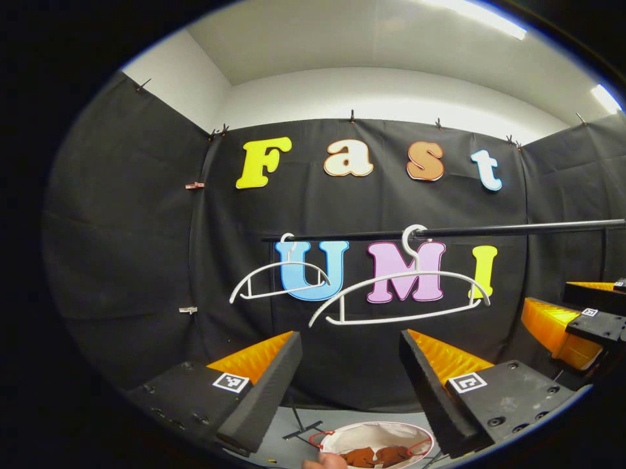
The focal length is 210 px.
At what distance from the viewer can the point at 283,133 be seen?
108.0cm

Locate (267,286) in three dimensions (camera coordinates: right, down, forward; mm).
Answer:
(-228, 286, 975)

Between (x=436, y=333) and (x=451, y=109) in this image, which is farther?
(x=451, y=109)

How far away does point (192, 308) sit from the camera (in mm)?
941

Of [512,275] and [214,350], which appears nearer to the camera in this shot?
[512,275]

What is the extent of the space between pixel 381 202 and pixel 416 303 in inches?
22.10

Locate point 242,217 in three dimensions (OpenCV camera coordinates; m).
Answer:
(-0.378, -0.099, 1.060)

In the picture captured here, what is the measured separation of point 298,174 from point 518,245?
1.293 metres

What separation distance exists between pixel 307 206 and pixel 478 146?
107.4cm

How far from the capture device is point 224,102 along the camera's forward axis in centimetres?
139.3

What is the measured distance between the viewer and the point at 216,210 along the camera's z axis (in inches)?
42.30

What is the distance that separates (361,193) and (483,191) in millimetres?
683

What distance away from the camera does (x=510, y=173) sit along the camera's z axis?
2.509 feet

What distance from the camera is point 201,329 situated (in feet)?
3.119

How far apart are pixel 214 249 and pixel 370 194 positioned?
2.884 ft

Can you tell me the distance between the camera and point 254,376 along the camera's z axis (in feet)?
0.271

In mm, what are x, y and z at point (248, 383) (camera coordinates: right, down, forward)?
(-35, 77, 70)

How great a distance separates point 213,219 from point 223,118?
3.295ft

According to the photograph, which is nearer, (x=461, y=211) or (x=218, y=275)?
(x=461, y=211)

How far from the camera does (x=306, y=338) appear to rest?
89.7cm

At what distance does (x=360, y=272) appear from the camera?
0.895 m
